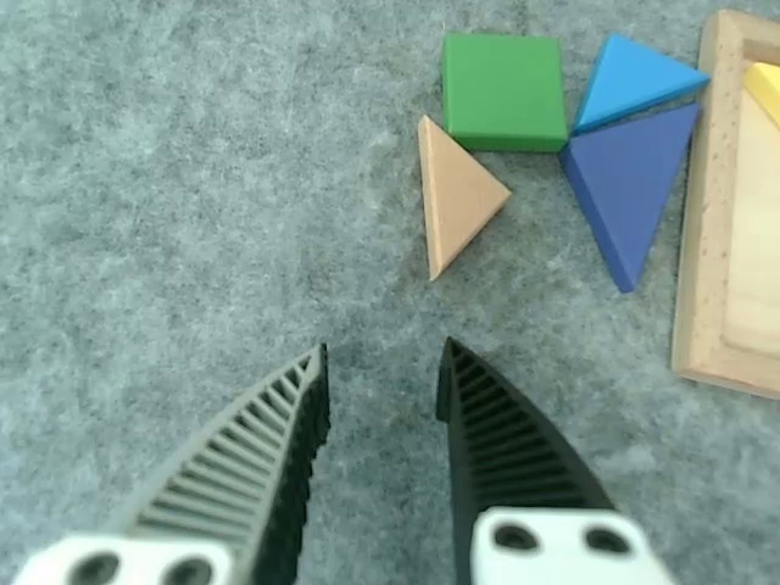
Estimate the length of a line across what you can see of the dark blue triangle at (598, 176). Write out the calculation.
True size ≈ 3.1 cm
Edges: (562, 163), (666, 200)
Apparent size = √((666 − 562)² + (200 − 163)²) = 110 px
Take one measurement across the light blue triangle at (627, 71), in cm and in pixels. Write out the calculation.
True size ≈ 2.5 cm
Edges: (614, 35), (642, 109)
Apparent size = √((642 − 614)² + (109 − 35)²) = 79 px
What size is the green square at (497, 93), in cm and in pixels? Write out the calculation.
True size ≈ 3.5 cm
Edges: (444, 93), (562, 93)
Apparent size = 562 − 444 = 118 px
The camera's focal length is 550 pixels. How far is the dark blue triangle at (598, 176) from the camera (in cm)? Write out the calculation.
Depth = focal length × true size ÷ apparent size = 550 × 3.1 ÷ 110 = 15.5 cm
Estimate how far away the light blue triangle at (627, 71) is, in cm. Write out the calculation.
Depth = focal length × true size ÷ apparent size = 550 × 2.5 ÷ 79 = 17.4 cm
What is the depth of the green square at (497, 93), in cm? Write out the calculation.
Depth = focal length × true size ÷ apparent size = 550 × 3.5 ÷ 118 = 16.3 cm
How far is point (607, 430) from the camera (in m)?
0.15
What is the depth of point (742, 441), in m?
0.16
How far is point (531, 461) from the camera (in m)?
0.09
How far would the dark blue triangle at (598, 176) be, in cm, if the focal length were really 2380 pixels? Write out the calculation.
Depth = focal length × true size ÷ apparent size = 2380 × 3.1 ÷ 110 = 67.1 cm
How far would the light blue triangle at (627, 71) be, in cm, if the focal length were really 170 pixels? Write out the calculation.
Depth = focal length × true size ÷ apparent size = 170 × 2.5 ÷ 79 = 5.4 cm
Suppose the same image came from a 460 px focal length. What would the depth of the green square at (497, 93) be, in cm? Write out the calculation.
Depth = focal length × true size ÷ apparent size = 460 × 3.5 ÷ 118 = 13.6 cm
